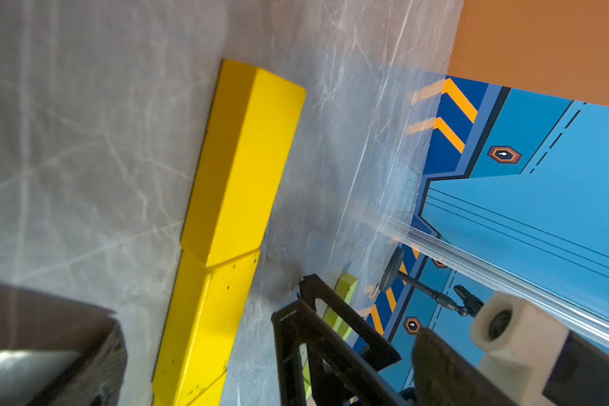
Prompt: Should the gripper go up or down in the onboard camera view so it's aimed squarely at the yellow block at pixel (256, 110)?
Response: Nudge it up.

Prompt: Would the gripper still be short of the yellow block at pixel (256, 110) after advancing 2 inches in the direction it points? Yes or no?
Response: No

